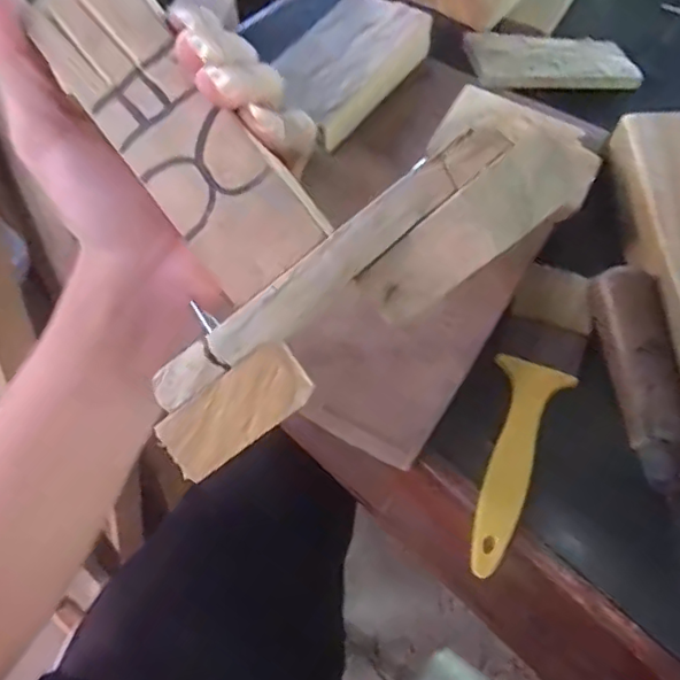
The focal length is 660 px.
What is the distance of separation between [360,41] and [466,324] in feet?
0.66

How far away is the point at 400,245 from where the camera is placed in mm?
213

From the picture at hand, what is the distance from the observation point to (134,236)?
0.822 feet

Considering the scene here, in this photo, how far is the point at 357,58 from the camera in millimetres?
421

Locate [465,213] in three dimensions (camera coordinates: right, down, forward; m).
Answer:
(0.038, -0.039, 0.201)

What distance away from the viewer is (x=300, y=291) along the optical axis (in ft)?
0.69

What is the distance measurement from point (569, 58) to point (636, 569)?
335mm

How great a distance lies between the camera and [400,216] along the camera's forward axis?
208mm

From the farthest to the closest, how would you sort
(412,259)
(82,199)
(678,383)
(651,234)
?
(651,234), (678,383), (82,199), (412,259)

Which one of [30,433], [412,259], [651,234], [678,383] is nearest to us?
[412,259]

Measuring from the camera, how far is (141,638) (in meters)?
0.45

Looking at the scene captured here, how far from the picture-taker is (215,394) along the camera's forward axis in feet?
0.70

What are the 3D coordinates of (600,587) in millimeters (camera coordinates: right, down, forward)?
(127, 121, 323)

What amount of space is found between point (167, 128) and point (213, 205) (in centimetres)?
3.2

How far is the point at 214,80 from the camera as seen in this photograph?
0.711 feet

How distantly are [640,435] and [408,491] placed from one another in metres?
0.26

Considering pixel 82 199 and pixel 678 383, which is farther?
pixel 678 383

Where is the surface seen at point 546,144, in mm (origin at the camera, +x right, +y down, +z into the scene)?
(62, -59, 198)

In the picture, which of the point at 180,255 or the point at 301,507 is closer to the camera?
the point at 180,255

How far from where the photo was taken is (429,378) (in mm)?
349

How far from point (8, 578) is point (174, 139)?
0.20 m

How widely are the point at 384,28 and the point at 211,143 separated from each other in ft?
0.84

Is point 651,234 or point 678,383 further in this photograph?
point 651,234
